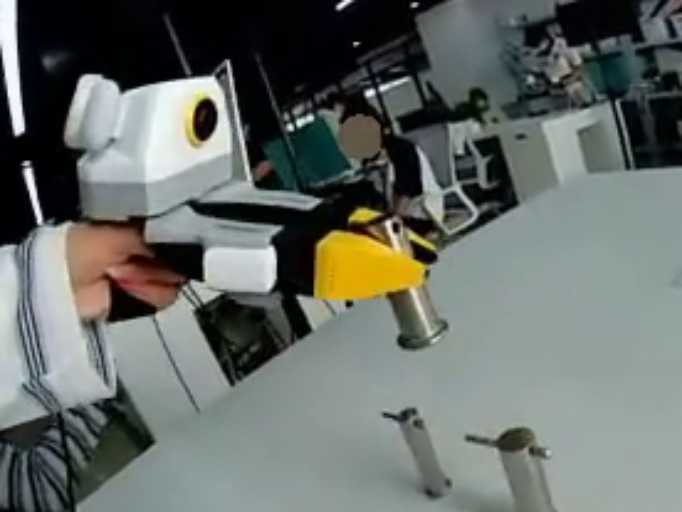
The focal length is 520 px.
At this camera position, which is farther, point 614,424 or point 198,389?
point 198,389

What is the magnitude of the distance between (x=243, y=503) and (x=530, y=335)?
0.308m

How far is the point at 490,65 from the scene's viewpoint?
5570mm

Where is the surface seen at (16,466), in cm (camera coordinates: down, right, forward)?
(26.5, -49.5, 62.2)

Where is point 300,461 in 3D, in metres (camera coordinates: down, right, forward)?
(0.173, -0.038, 0.423)

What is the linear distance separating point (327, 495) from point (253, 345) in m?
2.581

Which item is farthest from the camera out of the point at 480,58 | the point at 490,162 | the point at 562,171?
the point at 480,58

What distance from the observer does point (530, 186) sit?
12.048 ft

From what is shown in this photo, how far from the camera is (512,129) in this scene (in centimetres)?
363.3

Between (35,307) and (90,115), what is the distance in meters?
0.103

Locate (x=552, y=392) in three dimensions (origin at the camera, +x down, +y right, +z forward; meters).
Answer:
(0.102, 0.163, 0.372)

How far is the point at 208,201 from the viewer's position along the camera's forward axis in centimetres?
28.2

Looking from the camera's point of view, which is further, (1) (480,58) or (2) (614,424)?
(1) (480,58)

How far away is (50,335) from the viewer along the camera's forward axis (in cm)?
25.2

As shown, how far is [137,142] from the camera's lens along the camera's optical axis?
0.236m

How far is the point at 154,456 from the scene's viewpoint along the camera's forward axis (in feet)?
1.851

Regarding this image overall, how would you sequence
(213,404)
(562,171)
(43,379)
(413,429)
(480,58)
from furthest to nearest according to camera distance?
1. (480,58)
2. (562,171)
3. (213,404)
4. (413,429)
5. (43,379)

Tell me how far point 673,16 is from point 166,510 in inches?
235.93

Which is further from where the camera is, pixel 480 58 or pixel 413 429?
pixel 480 58

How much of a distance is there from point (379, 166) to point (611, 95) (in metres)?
2.517

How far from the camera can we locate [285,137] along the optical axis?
82.24 inches

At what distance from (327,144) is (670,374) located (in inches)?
71.78

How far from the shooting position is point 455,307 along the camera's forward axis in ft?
2.033
